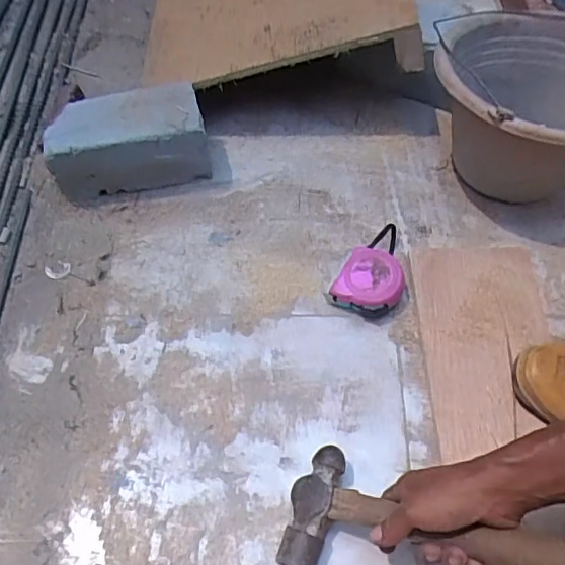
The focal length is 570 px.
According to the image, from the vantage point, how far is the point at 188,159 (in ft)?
2.600

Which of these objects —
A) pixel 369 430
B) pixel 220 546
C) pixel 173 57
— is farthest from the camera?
pixel 173 57

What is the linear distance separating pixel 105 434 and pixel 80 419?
0.037m

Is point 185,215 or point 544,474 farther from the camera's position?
point 185,215

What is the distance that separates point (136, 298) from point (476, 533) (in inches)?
18.74

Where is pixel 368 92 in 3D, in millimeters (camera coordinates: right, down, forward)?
(127, -283, 842)

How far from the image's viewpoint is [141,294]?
2.402ft

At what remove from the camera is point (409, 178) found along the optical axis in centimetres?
81.8

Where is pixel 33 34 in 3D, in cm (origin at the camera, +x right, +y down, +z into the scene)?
(-46.1, -45.9, 104.9)

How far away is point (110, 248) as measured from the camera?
30.20 inches

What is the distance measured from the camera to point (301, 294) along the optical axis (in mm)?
723

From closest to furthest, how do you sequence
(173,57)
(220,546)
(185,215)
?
1. (220,546)
2. (185,215)
3. (173,57)

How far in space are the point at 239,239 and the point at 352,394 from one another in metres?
0.265

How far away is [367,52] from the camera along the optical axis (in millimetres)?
769

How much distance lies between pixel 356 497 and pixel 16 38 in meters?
1.007

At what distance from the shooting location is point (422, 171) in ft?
2.692

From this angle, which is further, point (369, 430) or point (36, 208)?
point (36, 208)

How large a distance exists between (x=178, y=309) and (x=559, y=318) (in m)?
0.468

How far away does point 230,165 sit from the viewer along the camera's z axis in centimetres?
84.4

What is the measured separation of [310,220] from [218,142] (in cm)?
20.8

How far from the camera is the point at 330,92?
0.827 m

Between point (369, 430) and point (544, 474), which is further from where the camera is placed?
point (369, 430)

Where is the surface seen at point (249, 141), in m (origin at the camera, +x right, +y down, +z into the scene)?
(-0.051, -0.218, 0.873)
